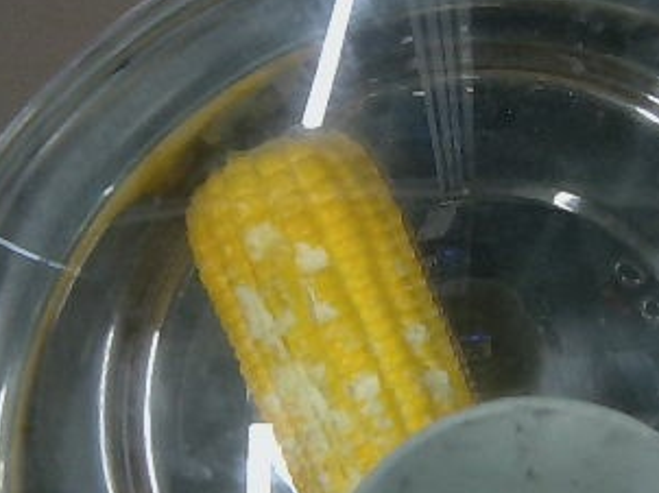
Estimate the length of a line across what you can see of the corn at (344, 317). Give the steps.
Physical size ≈ 4.7 cm
Edge pixels: (240, 363), (426, 282)
Size in the image = √((426 − 240)² + (363 − 282)²) = 203 px
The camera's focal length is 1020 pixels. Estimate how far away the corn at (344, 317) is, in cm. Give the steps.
Distance from the camera = focal length × physical size / size in the image = 1020 × 4.7 / 203 = 23.6 cm
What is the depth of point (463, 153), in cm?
26.9
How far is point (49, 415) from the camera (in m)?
0.21
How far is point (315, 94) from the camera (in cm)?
21.8
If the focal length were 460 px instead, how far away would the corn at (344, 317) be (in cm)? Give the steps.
Distance from the camera = focal length × physical size / size in the image = 460 × 4.7 / 203 = 10.7 cm
